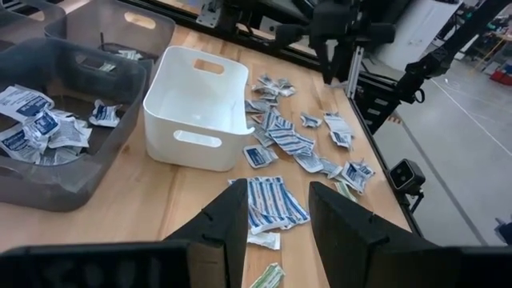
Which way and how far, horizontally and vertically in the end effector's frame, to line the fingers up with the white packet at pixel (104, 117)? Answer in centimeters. 21.2 cm to the left, 2.3 cm down
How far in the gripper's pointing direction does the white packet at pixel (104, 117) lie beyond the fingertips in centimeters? ~23.1 cm
